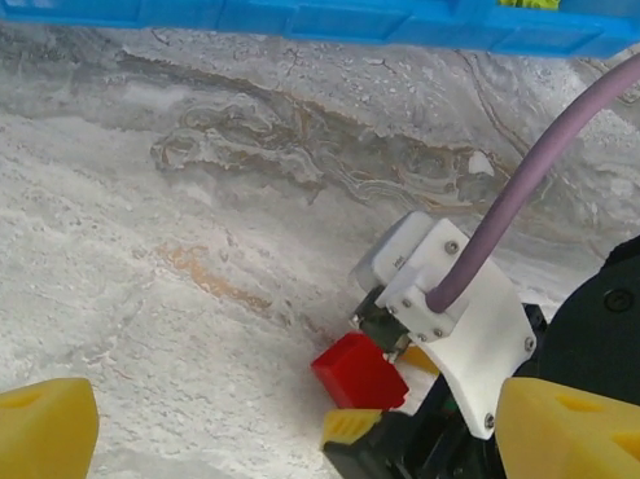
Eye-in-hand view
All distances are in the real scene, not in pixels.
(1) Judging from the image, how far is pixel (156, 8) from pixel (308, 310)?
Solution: approx. 189 mm
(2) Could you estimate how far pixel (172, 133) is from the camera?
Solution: approx. 293 mm
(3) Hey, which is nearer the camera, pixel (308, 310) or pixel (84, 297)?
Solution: pixel (84, 297)
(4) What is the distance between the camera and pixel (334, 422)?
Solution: approx. 262 mm
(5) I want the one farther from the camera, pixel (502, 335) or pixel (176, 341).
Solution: pixel (176, 341)
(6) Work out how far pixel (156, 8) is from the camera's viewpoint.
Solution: approx. 258 mm
